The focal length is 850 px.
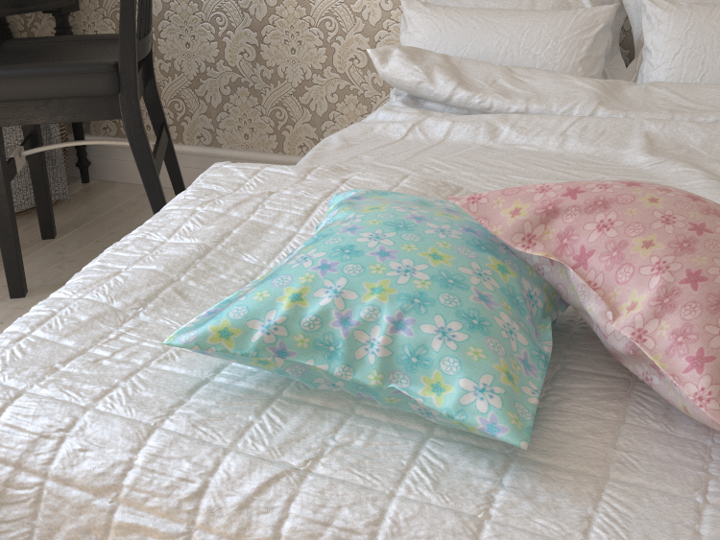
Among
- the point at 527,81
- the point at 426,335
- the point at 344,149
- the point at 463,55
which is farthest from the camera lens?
the point at 463,55

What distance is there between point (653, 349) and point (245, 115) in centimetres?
211

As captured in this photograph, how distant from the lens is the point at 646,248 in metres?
0.81

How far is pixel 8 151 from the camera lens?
8.44 ft

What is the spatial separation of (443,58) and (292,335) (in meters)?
1.19

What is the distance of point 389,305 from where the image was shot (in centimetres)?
82

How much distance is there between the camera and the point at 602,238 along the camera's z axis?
32.9 inches

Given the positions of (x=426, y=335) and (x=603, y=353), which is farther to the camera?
(x=603, y=353)

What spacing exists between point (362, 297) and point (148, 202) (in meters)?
2.09

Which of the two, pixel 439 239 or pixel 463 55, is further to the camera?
pixel 463 55

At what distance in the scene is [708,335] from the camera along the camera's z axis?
74cm

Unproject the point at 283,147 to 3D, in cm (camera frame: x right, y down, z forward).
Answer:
(-24, -39, 269)

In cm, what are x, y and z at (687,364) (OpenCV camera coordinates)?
(28, 8, 73)

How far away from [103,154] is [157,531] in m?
2.37

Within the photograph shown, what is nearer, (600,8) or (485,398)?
(485,398)

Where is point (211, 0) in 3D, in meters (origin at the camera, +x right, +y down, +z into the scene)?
(-0.46, -0.83, 2.56)

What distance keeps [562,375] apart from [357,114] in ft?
5.77

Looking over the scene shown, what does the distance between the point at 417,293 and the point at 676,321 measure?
0.78 ft

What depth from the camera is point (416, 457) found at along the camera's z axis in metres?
0.79

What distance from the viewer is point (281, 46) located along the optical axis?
254 centimetres

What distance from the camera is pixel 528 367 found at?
81 cm

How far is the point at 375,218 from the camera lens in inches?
36.8

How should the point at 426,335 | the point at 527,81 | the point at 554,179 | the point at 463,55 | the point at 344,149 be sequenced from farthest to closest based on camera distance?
1. the point at 463,55
2. the point at 527,81
3. the point at 344,149
4. the point at 554,179
5. the point at 426,335
